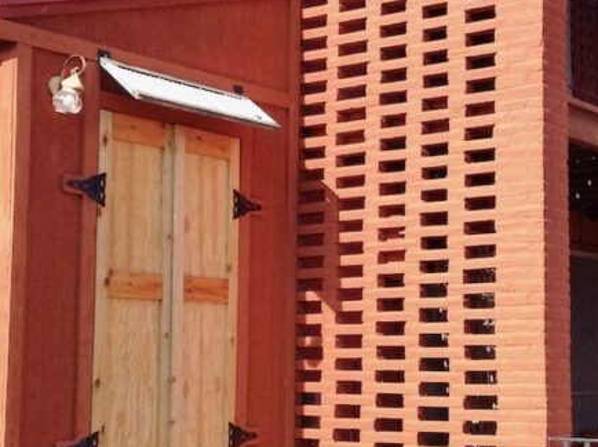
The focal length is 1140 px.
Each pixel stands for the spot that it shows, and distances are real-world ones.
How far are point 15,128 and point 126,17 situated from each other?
117cm

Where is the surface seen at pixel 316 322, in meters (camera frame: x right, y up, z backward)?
(0.13, -0.72, -8.36)

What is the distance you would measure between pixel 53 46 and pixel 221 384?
254cm

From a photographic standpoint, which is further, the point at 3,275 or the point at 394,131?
the point at 394,131

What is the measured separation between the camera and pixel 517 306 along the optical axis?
7252mm

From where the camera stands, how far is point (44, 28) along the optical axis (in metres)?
6.89

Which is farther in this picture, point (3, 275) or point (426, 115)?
point (426, 115)

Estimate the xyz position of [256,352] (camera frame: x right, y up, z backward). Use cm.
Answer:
(-30, -92, -818)

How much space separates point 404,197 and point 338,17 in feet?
5.06

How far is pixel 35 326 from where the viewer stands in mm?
6687

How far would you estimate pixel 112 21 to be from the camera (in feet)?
24.0

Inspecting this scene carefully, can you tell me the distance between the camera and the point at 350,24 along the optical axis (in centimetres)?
848

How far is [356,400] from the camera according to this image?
8.02 meters

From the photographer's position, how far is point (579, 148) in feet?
28.1

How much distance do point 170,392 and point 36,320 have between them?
117cm

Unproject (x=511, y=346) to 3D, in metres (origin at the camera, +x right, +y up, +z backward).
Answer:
(1.37, -0.80, -7.26)

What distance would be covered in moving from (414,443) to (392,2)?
3.12 metres

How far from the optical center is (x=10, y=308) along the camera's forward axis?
6.55 metres

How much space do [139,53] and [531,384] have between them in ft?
10.8

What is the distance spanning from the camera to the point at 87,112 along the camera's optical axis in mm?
7071
